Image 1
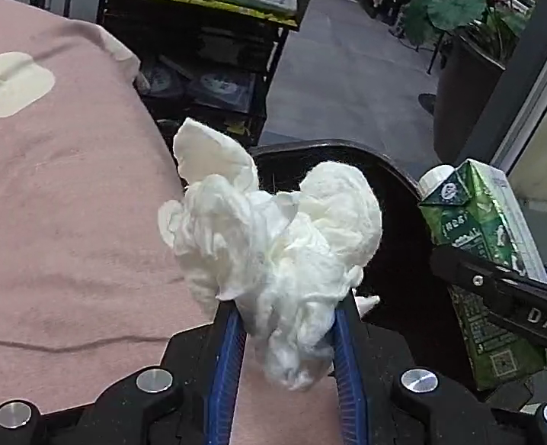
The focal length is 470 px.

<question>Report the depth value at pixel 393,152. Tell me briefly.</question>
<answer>Along the camera's viewing axis, pixel 393,152 is 210.5 cm out.</answer>
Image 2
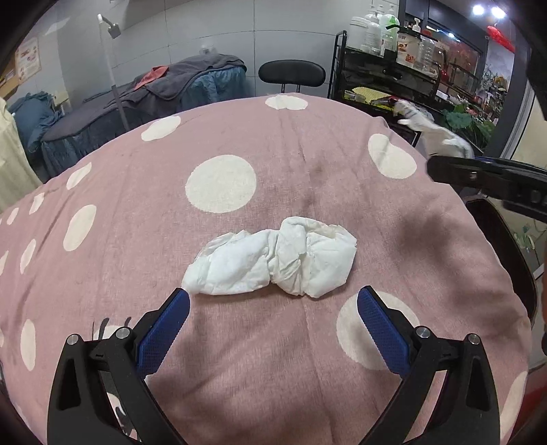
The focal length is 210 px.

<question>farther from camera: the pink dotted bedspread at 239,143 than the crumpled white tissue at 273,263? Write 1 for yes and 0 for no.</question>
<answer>1</answer>
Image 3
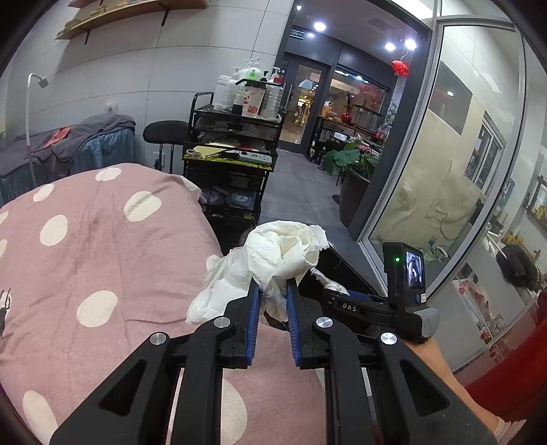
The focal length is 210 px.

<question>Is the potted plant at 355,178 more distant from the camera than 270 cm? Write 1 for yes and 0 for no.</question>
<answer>0</answer>
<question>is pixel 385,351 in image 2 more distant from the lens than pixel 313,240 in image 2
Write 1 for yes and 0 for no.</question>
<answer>0</answer>
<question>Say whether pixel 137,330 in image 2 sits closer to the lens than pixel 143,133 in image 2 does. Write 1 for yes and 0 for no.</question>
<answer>1</answer>
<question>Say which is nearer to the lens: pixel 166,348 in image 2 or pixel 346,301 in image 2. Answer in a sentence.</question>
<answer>When pixel 166,348 in image 2 and pixel 346,301 in image 2 are compared by distance to the camera, the closer is pixel 166,348 in image 2.</answer>
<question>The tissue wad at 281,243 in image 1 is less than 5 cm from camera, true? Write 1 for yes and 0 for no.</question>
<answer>0</answer>
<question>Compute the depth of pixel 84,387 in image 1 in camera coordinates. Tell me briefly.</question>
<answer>The depth of pixel 84,387 in image 1 is 17.0 cm.</answer>
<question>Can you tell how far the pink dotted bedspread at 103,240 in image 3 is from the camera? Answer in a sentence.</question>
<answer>The range from the camera to the pink dotted bedspread at 103,240 in image 3 is 25.1 cm.</answer>
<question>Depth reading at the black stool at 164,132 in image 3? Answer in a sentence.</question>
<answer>The black stool at 164,132 in image 3 sits 92.2 cm from the camera.</answer>
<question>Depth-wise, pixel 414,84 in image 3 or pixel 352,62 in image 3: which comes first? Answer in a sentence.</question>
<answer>Between pixel 414,84 in image 3 and pixel 352,62 in image 3, the one more in the foreground is pixel 414,84 in image 3.</answer>
